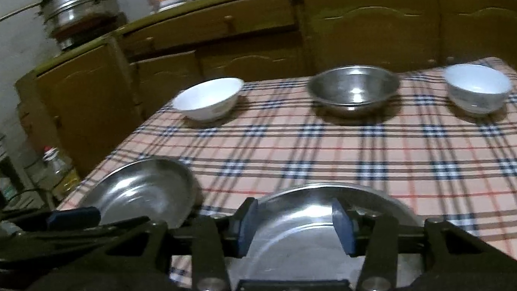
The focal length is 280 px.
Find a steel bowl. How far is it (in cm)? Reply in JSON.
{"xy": [353, 88], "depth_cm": 53.6}
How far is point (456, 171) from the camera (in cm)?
31.8
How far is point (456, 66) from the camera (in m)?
0.452
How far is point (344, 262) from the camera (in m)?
0.224
